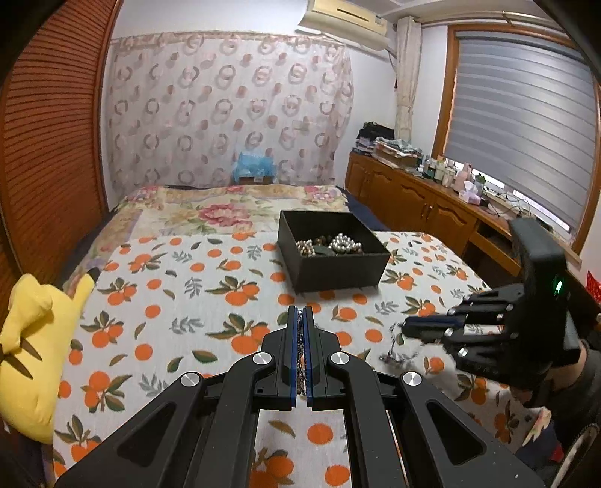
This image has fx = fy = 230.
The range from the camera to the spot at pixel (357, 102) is 189.8 centimeters.
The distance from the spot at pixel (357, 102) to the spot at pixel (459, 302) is 228.3 centimeters.
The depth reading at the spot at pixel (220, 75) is 142.2 centimeters.
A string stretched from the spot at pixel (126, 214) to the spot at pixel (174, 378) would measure 107.3 centimeters.
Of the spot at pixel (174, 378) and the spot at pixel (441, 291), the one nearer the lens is the spot at pixel (174, 378).
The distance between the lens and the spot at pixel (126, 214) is 88.4 centimeters.
